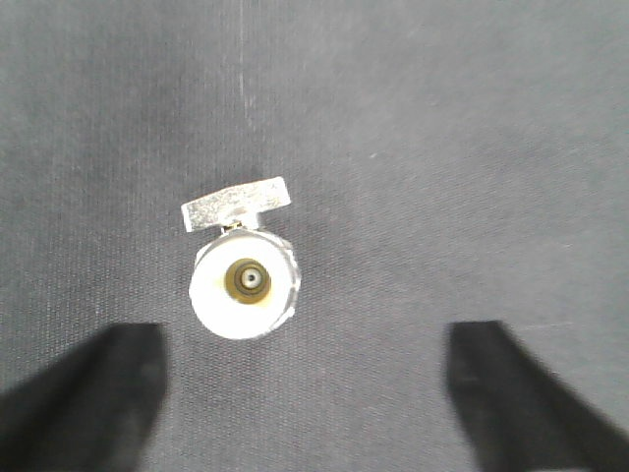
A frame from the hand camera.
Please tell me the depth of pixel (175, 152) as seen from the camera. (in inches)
10.1 inches
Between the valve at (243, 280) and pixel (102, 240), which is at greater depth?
Pixel (102, 240)
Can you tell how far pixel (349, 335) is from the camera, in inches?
10.0 inches
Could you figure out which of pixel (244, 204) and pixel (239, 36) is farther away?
Pixel (239, 36)
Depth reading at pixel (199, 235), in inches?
10.0 inches
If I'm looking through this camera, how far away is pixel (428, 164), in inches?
10.2 inches
